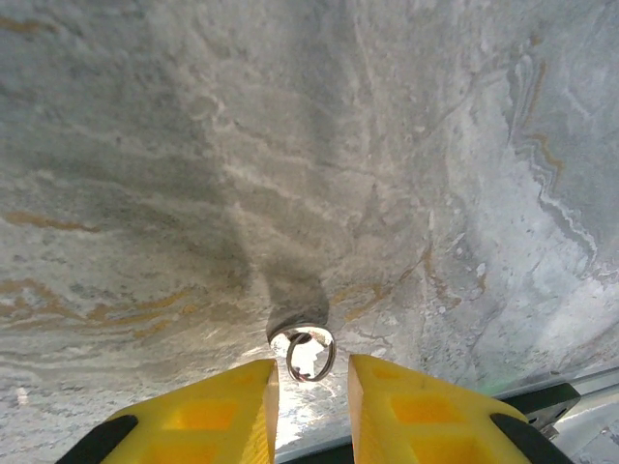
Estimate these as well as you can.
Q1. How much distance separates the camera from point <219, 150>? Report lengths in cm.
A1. 6.1 cm

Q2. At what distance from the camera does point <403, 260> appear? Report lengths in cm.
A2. 9.7 cm

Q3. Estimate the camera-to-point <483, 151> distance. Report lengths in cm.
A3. 8.4 cm

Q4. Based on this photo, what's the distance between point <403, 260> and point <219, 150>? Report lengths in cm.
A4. 5.7 cm

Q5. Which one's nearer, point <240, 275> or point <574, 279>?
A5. point <240, 275>

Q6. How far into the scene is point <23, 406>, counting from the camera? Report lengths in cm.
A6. 7.8 cm

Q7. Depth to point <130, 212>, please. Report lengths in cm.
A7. 6.2 cm

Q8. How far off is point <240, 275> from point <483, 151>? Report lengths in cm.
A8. 6.0 cm

